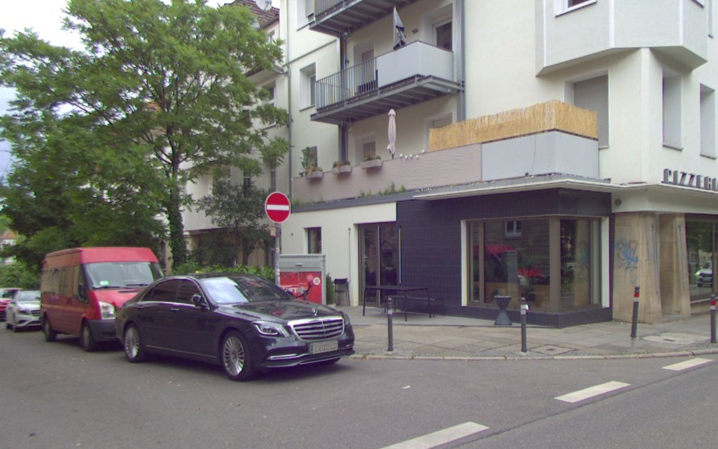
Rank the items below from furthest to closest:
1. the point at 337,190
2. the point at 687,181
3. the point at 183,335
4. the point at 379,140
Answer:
the point at 379,140 → the point at 337,190 → the point at 687,181 → the point at 183,335

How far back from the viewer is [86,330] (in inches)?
467

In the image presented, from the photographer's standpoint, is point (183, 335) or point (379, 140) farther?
point (379, 140)

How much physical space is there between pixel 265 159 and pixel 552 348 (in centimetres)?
1956

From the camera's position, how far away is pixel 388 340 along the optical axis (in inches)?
393

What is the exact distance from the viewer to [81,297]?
39.8 ft

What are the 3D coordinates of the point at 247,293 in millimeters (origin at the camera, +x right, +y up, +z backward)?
(-2056, -1220, -10488)

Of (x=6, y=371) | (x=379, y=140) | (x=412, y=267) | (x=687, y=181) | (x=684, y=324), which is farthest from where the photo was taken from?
(x=379, y=140)

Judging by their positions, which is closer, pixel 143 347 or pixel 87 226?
pixel 143 347

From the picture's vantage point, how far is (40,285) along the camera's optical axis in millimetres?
15582

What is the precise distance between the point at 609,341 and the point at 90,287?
10335 mm

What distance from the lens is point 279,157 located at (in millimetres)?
23637

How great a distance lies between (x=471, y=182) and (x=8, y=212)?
93.8 feet

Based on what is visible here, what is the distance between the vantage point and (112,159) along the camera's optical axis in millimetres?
17674

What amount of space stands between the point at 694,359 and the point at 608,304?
4661 mm

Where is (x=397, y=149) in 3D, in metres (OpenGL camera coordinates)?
(1.32, 2.43, -19.52)

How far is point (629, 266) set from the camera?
13.5 m

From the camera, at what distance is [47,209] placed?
3096 cm

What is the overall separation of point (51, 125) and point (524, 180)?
16.7 m

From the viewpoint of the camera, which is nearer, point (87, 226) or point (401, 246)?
point (401, 246)

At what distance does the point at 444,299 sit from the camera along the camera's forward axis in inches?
577

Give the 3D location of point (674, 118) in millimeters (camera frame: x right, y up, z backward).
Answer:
(7975, 2581, -14639)

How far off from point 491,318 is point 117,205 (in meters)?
12.8
